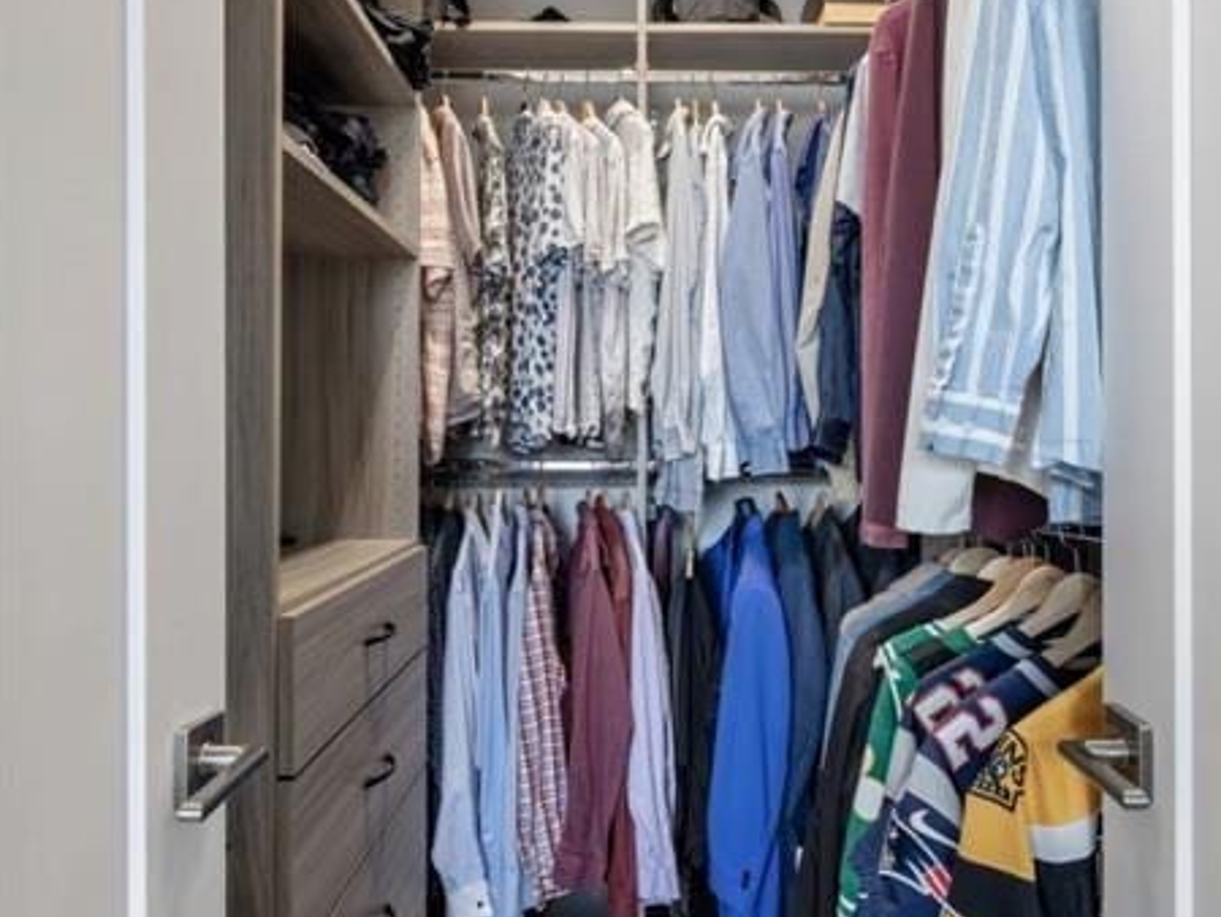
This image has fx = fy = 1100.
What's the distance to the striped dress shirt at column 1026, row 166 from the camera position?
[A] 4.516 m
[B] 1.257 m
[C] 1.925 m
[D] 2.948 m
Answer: [B] 1.257 m
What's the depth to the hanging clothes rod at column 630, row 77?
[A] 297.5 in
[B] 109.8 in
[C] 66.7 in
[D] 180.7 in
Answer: [B] 109.8 in
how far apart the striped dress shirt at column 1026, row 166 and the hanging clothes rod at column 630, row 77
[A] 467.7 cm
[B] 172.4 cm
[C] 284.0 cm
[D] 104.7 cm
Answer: [B] 172.4 cm
